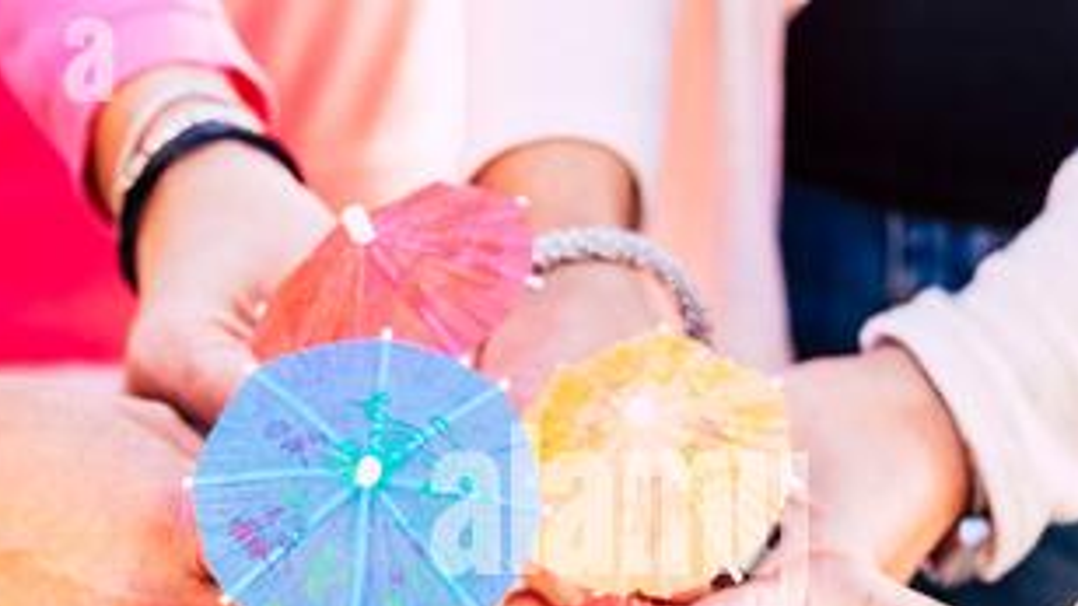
Estimate depth: the white bracelet located at (624, 257). Roughly is fine. Tell me briefly. Maybe 0.74 m.
Looking at this photo, what's the depth of the yellow cocktail umbrella located at (659, 467)? Roughly is fine. Tell me briefly. Approximately 0.68 m.
Does pixel (670, 579) fall at a range of less than 1.2 m from the camera? True or false? True.
how far away is the multicolored cocktail umbrella located at (365, 499) from the white bracelet located at (624, 257)
Roughly is fine. Answer in a sentence. It's about 0.14 m.
I want to know how far the multicolored cocktail umbrella located at (365, 499) is from the camera. Roughly is fine. Tell me briefly. Depth: 0.64 m.
